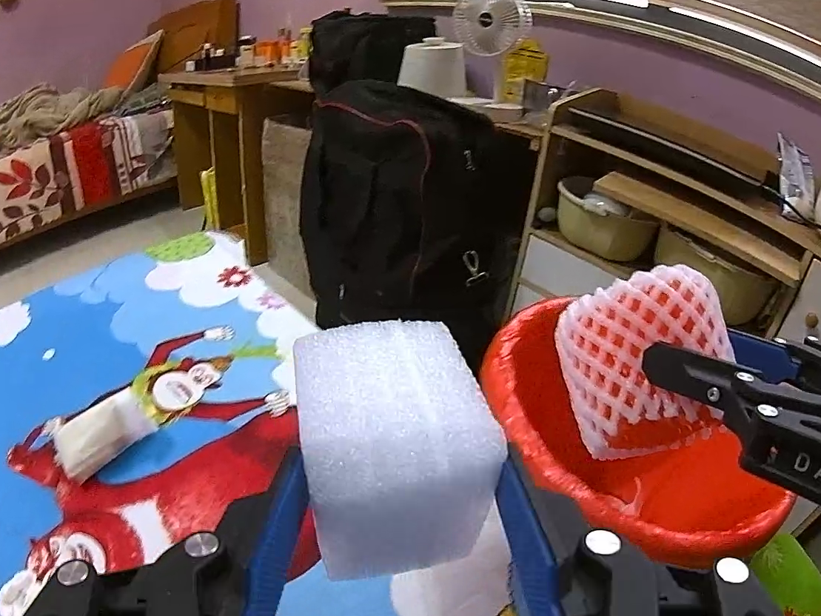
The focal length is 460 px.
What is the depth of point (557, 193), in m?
0.81
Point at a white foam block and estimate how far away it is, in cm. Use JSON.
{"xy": [403, 440], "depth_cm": 11.1}
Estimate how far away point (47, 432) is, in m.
0.26
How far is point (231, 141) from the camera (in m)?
1.50
